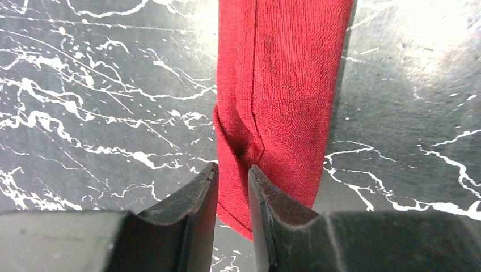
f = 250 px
Distance from the fingertips to the deep red fabric napkin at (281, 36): 7.8cm.
